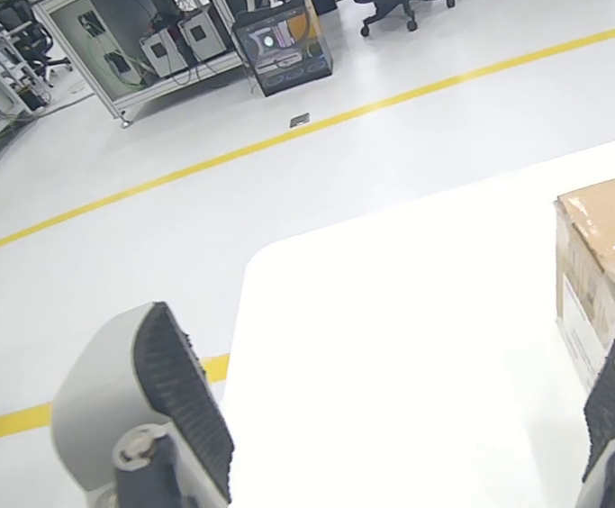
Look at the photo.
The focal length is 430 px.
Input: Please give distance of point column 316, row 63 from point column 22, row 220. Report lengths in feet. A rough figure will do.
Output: 6 feet
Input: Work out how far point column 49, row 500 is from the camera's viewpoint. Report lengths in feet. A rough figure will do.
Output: 4 feet
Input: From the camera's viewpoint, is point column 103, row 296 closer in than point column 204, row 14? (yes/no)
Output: yes
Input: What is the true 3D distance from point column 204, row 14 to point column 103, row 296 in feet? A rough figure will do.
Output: 7 feet
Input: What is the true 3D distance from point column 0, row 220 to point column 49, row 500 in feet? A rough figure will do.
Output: 7 feet
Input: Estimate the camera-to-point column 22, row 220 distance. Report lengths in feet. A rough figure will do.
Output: 9 feet
